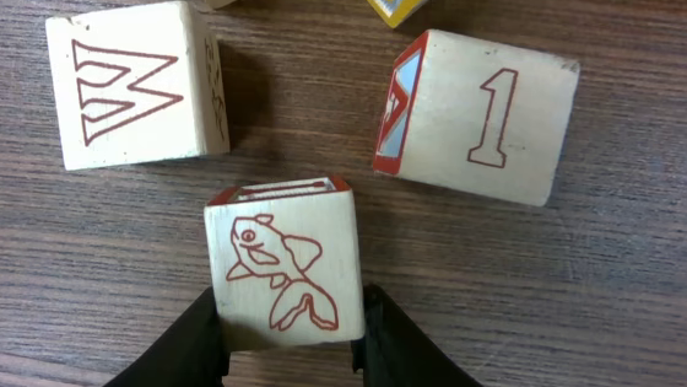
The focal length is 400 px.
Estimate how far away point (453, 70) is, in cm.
7.6
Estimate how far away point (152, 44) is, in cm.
7.6
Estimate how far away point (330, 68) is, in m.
0.107
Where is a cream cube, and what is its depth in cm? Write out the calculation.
Pixel: (135, 60)
Edges: (128, 7), (147, 161)
Size in pixels = √((147 - 128)² + (161 - 7)²) = 155 px
True size ≈ 3.0 cm
Distance from the camera = focal length × true size / size in pixels = 400 × 3.0 / 155 = 7.7 cm
